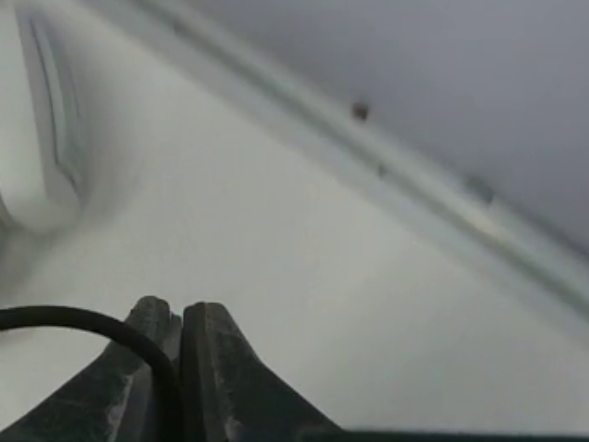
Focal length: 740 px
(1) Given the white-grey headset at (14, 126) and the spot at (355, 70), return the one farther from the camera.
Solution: The spot at (355, 70)
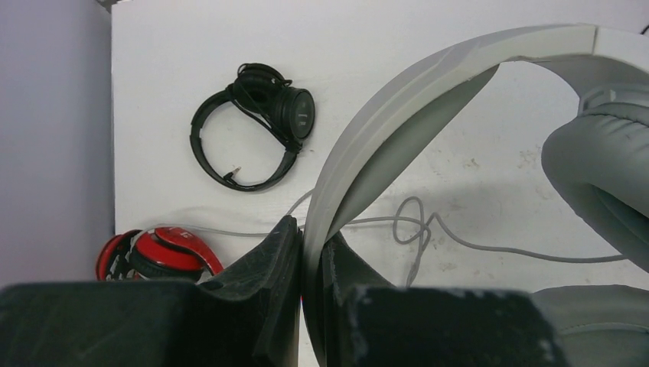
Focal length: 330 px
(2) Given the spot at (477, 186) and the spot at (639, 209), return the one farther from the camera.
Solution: The spot at (477, 186)
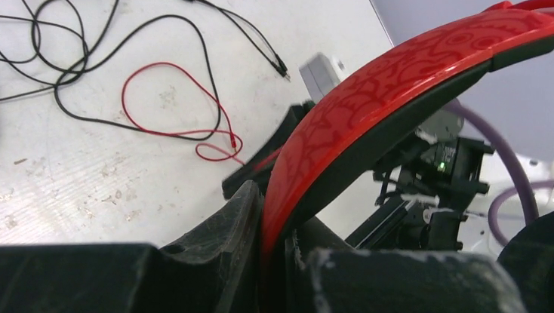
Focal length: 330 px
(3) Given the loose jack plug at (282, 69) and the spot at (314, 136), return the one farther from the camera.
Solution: The loose jack plug at (282, 69)
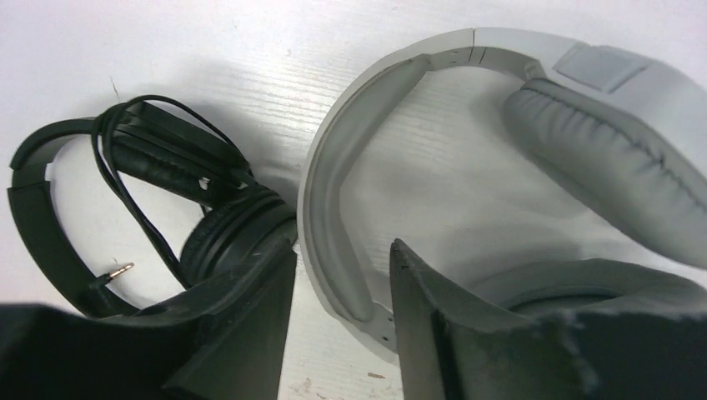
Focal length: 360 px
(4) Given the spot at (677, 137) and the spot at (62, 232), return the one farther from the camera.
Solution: The spot at (62, 232)
